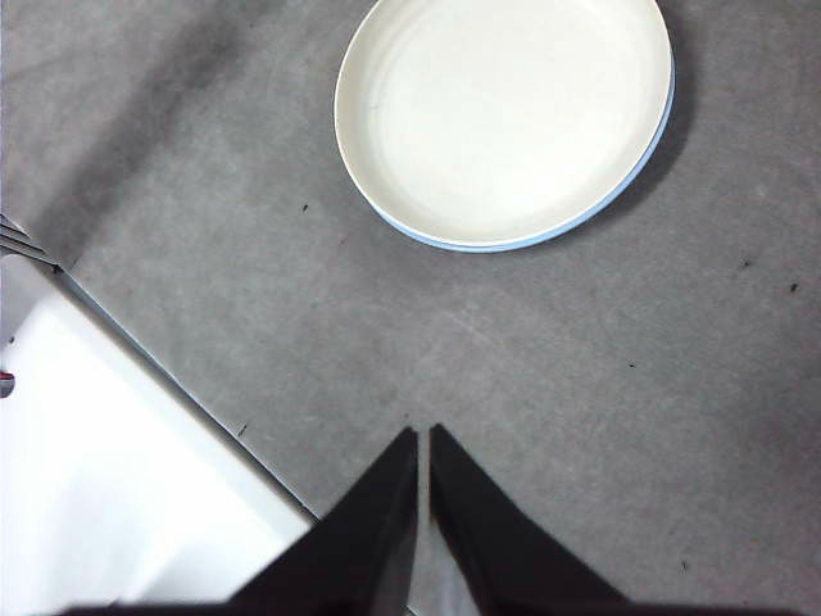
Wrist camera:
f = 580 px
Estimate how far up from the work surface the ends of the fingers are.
About 8.1 inches.
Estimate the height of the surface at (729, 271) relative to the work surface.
About 0.0 inches.
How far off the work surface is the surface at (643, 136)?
About 0.9 inches.
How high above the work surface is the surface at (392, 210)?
About 0.8 inches.
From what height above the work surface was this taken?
About 12.9 inches.
